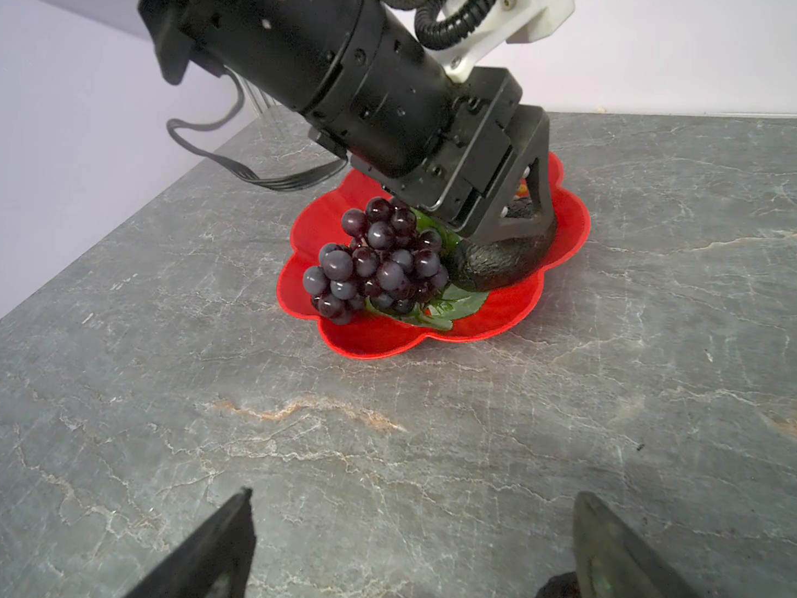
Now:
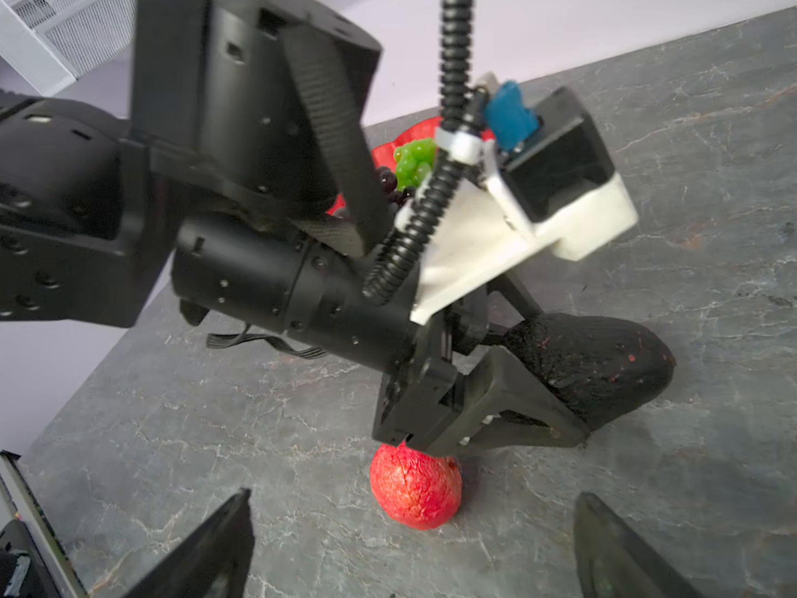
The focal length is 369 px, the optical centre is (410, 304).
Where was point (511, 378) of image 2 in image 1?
moved
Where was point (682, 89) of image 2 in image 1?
[782, 189]
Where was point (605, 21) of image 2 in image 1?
[697, 70]
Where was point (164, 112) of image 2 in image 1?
moved
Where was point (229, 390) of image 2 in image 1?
[145, 426]
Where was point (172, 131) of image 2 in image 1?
moved
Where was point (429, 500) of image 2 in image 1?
moved
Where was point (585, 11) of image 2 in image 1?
[676, 51]
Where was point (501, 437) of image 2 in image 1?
moved
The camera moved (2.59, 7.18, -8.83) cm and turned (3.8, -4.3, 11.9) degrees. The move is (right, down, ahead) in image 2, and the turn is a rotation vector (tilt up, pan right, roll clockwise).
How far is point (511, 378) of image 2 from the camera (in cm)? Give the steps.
Match in image 1: it moved, so can't triangulate
Estimated depth ≈ 14.0 cm
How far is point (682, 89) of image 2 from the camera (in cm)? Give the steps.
Match in image 1: (782, 189)
Lens distortion: small, but non-square pixels can throw off triangulation
Estimated depth ≈ 36.5 cm
